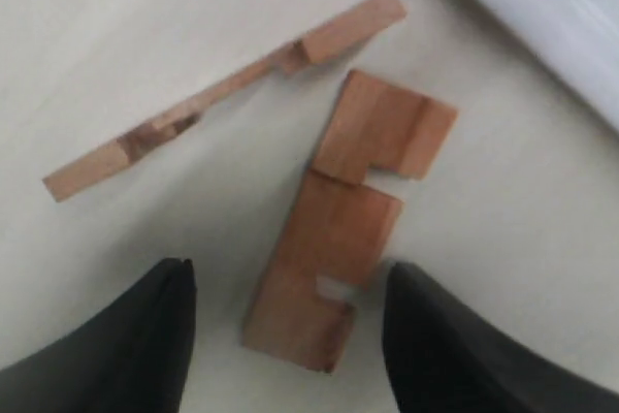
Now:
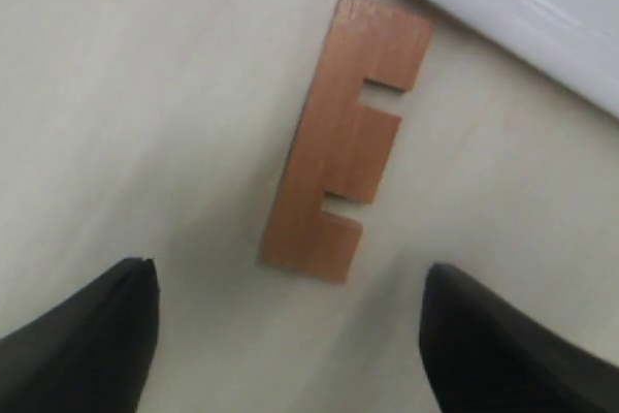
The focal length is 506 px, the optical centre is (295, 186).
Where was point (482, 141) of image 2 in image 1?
[366, 52]
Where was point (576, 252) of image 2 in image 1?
[456, 212]
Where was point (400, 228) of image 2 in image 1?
[253, 143]
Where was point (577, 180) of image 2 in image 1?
[472, 122]
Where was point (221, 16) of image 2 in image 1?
out of view
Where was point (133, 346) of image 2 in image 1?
on the gripper
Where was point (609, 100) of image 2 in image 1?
[526, 24]
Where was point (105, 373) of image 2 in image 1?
on the gripper
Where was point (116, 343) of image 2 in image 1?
on the gripper
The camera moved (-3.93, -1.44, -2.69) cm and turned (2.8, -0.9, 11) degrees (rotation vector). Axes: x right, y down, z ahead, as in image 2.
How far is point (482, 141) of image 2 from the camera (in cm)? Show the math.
Same point in image 1: (366, 52)
Lens distortion: small
Without the rotation = (366, 52) rotated by (-2.8, 0.9, -11) degrees = (349, 66)
Parallax in x = 349 - 482 = -133 px
Pixels from centre = 349 - 295 = 54 px
Depth = (focal length × move right - pixels from centre × move ahead) / parallax = (506 × (-3.93) - 54 × (-2.69)) / (-133) = (-1988.58 - (-145.26)) / (-133) = -1843.32 / (-133) = 13.9 cm
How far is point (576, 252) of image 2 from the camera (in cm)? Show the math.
Same point in image 1: (456, 212)
Lens distortion: small
Without the rotation = (456, 212) rotated by (-2.8, 0.9, -11) degrees = (470, 205)
Parallax in x = 470 - 576 = -106 px
Pixels from centre = 470 - 295 = 175 px
Depth = (focal length × move right - pixels from centre × move ahead) / parallax = (506 × (-3.93) - 175 × (-2.69)) / (-106) = (-1988.58 - (-470.75)) / (-106) = -1517.83 / (-106) = 14.3 cm
